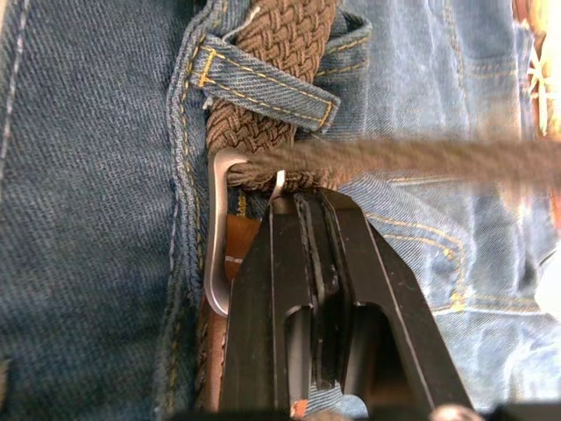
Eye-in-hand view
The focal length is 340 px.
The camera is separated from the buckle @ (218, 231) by 8.5 cm.
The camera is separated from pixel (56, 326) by 6.9 cm.
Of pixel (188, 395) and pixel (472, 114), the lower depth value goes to pixel (188, 395).
